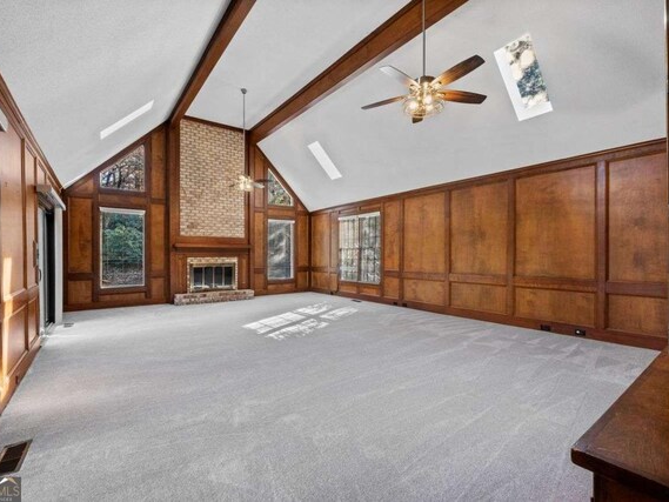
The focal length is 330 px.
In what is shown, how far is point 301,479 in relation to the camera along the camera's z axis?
5.91 feet

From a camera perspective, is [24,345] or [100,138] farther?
[100,138]

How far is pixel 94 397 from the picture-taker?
2721 millimetres

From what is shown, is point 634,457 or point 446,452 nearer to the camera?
point 634,457

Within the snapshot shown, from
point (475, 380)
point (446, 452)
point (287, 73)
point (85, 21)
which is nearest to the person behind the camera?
point (446, 452)

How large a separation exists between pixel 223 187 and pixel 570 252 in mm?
7515

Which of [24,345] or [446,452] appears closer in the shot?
[446,452]

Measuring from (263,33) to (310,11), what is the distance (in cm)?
85

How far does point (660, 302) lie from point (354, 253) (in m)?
6.00

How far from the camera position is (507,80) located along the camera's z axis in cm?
461

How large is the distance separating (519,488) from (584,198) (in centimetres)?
466

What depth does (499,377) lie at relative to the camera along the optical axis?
332cm

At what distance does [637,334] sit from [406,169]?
177 inches

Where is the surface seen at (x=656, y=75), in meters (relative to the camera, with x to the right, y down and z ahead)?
(3.48, -1.90, 3.72)

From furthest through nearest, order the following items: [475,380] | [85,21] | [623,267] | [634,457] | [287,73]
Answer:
[287,73] → [623,267] → [475,380] → [85,21] → [634,457]

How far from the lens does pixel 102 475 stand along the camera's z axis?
5.84ft

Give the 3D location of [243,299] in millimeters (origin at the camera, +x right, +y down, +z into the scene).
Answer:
(-2381, 1256, 8546)

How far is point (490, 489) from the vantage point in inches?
69.9

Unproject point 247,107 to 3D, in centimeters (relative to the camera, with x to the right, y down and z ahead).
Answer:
(-198, -325, 740)

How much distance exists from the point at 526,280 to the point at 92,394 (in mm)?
6024

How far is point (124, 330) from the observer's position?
5020 mm

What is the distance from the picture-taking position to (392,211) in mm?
8048

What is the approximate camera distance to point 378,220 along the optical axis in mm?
8487
